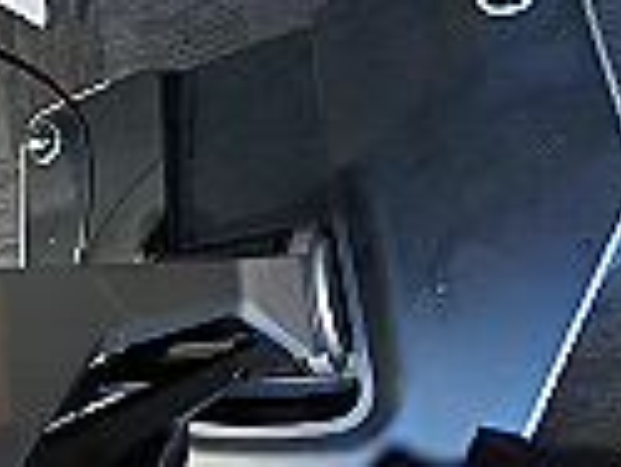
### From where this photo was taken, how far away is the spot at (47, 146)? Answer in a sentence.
The spot at (47, 146) has a depth from the camera of 20.7 inches.

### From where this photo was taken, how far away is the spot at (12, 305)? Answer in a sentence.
The spot at (12, 305) has a depth from the camera of 4.3 inches.

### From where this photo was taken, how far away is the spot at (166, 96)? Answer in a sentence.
The spot at (166, 96) has a depth from the camera of 20.1 inches.

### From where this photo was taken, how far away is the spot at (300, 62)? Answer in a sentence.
The spot at (300, 62) has a depth from the camera of 19.8 inches.

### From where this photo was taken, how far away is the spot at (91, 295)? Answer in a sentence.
The spot at (91, 295) has a depth from the camera of 5.4 inches.

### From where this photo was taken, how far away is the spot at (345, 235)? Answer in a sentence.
The spot at (345, 235) has a depth from the camera of 14.8 inches.

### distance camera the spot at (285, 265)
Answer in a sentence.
The camera sees the spot at (285, 265) at a depth of 11.6 inches.

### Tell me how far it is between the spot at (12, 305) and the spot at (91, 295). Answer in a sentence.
The spot at (12, 305) and the spot at (91, 295) are 1.1 inches apart.

